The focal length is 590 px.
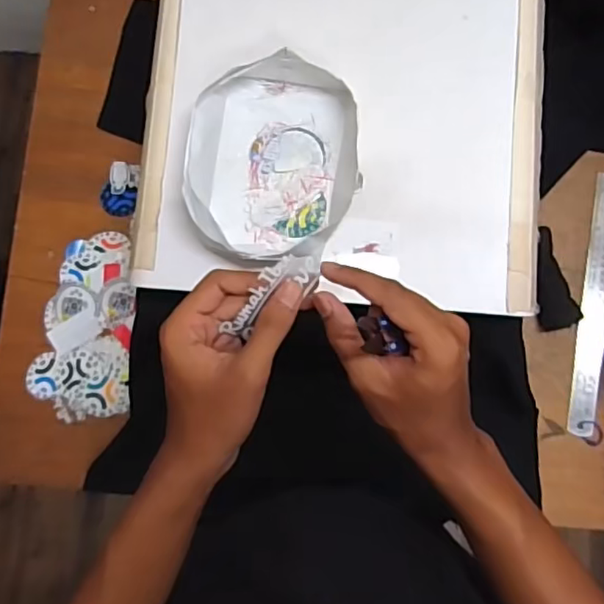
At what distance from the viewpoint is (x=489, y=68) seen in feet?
1.899

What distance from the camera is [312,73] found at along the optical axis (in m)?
0.544

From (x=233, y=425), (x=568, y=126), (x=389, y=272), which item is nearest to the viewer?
(x=233, y=425)

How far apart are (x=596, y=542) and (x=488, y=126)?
1.233 meters

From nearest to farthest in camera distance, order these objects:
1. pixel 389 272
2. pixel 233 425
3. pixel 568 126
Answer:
pixel 233 425, pixel 389 272, pixel 568 126

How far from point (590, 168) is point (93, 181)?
63.9 cm

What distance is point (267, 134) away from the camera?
57.6cm

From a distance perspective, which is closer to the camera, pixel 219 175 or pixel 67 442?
pixel 219 175

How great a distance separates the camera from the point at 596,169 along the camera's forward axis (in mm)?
739

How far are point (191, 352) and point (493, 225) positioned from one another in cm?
34.2

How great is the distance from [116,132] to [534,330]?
1.929 ft

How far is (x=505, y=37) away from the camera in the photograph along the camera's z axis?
1.901 ft

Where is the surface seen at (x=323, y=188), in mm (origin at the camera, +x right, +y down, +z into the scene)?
(22, -114, 572)

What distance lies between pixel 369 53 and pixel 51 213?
0.443 metres

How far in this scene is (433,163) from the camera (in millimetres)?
581

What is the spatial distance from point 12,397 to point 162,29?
1.549 feet

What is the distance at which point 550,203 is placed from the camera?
0.754m

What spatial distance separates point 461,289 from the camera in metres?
0.573

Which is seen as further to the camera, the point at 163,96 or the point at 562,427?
the point at 562,427

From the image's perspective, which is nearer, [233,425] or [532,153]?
[233,425]

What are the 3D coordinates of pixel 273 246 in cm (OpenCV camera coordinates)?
(-2.8, -5.6, 57.0)

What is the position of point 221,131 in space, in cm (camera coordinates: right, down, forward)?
(-8.0, -17.2, 57.2)

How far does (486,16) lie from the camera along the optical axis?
0.579 metres
